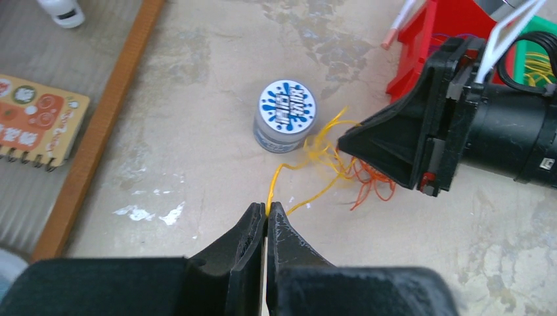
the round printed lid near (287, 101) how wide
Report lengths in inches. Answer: 2.3 in
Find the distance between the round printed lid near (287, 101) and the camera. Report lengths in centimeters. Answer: 29.1 cm
